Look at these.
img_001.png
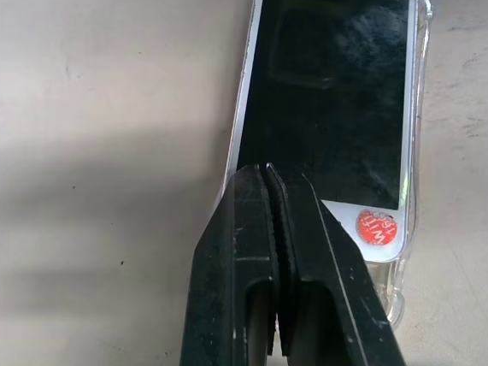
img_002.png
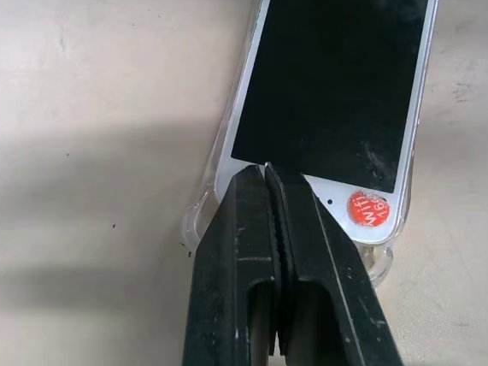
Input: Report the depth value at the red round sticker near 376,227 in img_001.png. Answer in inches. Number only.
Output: 3.8
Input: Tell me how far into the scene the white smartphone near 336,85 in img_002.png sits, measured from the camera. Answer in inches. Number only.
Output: 4.1
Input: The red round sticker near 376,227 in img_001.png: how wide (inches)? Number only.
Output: 0.4
